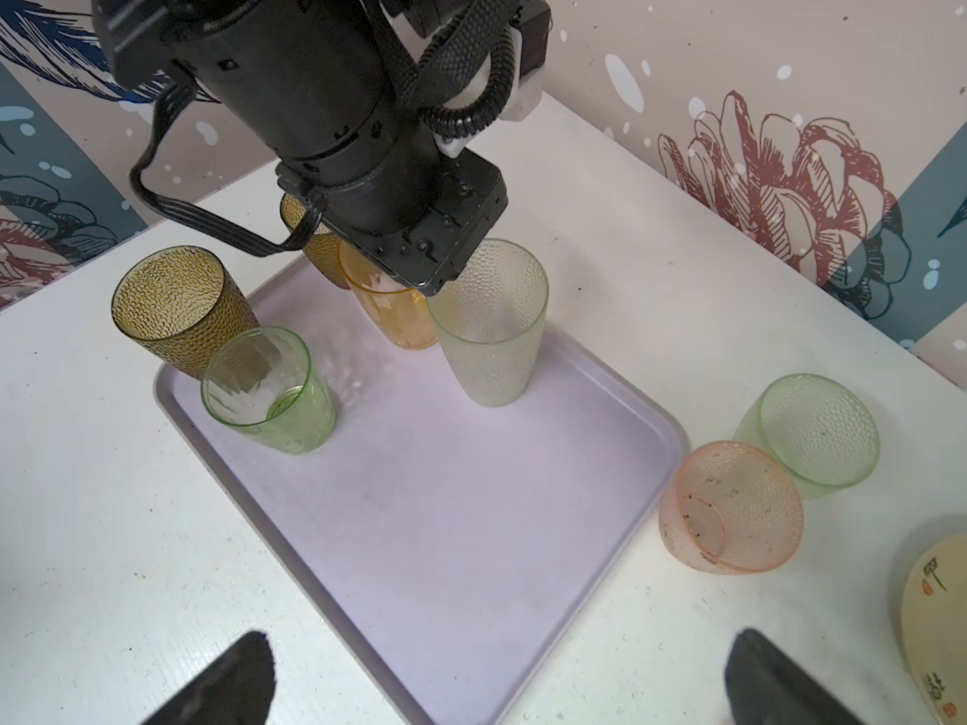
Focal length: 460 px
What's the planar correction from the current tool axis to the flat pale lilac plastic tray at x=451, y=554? left by 34 mm, down by 165 mm
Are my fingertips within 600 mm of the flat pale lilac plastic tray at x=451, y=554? yes
